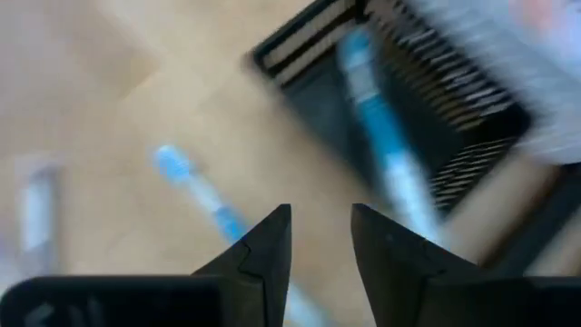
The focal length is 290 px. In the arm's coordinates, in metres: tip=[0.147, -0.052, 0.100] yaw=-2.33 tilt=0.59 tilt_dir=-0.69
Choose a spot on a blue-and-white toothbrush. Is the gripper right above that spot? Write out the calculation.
Blue-and-white toothbrush: pixel (303, 313)
Spot straight below the gripper: (313, 223)
Gap right in the picture ≈ -0.007 m
Gap up in the picture ≈ -0.060 m
Picture right, in the arm's axes = (cos(yaw), sin(yaw)) = (cos(-2.33), sin(-2.33)) = (-0.688, -0.725)
Picture up, in the arm's axes = (-sin(yaw), cos(yaw)) = (0.725, -0.688)
Move = gap right · picture right + gap up · picture up = -0.007 · (-0.688, -0.725) + (-0.060) · (0.725, -0.688) = (-0.039, 0.046) m
Goal = tip + move = (0.147, -0.052) + (-0.039, 0.046) = (0.108, -0.006) m
Distance to move = √((-0.039)² + 0.046²) = 0.060 m
Lined up (within 0.02 m)? 0.060 ≥ 0.02, so no
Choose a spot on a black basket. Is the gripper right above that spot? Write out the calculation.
Black basket: pixel (467, 123)
Spot straight below the gripper: (313, 223)
Gap right in the picture ≈ 0.113 m
Gap up in the picture ≈ 0.071 m
Picture right, in the arm's axes = (cos(yaw), sin(yaw)) = (cos(-2.33), sin(-2.33)) = (-0.688, -0.725)
Picture up, in the arm's axes = (-sin(yaw), cos(yaw)) = (0.725, -0.688)
Move = gap right · picture right + gap up · picture up = 0.113 · (-0.688, -0.725) + 0.071 · (0.725, -0.688) = (-0.026, -0.131) m
Goal = tip + move = (0.147, -0.052) + (-0.026, -0.131) = (0.121, -0.183) m
Distance to move = √((-0.026)² + (-0.131)²) = 0.134 m
Lined up (within 0.02 m)? 0.134 ≥ 0.02, so no
